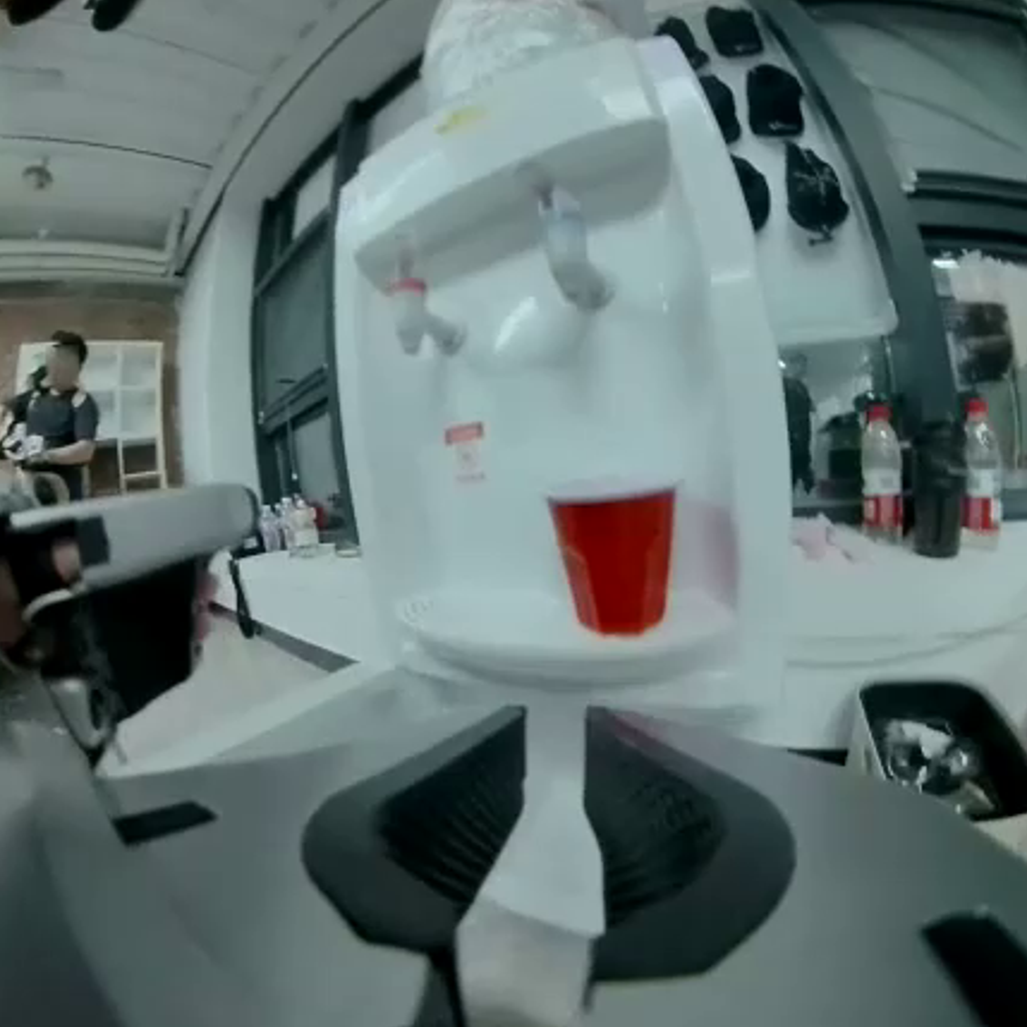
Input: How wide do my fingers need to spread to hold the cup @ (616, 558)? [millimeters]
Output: 50 millimeters
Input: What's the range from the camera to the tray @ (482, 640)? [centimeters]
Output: 19.7 centimeters
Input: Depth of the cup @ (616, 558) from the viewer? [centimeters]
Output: 15.9 centimeters
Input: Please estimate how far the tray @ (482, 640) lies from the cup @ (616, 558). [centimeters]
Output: 9.3 centimeters
